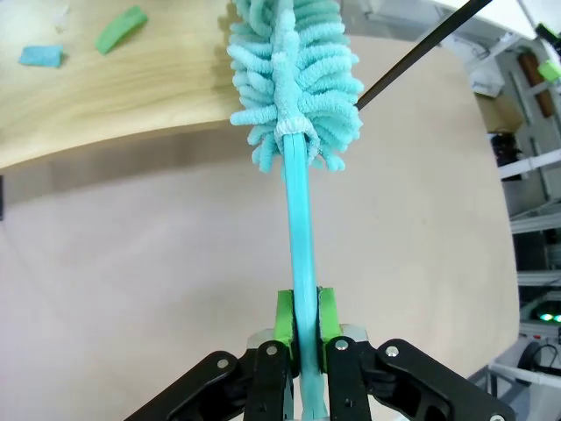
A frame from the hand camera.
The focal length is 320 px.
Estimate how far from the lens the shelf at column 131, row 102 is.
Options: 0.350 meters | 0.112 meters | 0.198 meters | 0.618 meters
0.198 meters
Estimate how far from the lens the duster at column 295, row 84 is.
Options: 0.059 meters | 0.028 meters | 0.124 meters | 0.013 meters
0.124 meters
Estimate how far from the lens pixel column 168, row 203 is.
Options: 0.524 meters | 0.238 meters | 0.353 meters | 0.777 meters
0.353 meters
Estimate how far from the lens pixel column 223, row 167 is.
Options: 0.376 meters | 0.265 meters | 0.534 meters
0.376 meters
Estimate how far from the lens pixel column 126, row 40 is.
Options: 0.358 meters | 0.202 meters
0.202 meters
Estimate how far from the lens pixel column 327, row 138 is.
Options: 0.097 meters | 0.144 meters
0.144 meters
